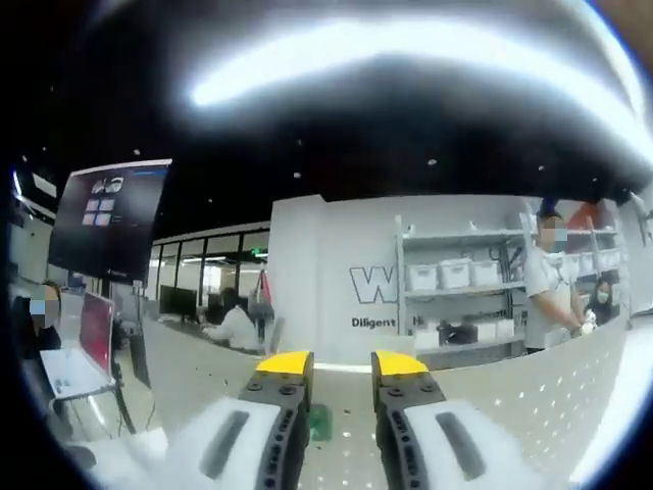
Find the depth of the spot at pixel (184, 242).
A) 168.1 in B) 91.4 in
A)
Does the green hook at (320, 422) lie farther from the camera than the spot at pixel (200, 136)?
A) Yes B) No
B)
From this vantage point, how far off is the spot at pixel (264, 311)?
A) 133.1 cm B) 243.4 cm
B)
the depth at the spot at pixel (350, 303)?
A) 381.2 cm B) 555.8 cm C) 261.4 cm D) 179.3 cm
C)
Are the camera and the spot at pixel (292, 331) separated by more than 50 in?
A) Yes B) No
A)
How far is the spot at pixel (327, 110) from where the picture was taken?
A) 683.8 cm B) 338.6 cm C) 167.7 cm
C)
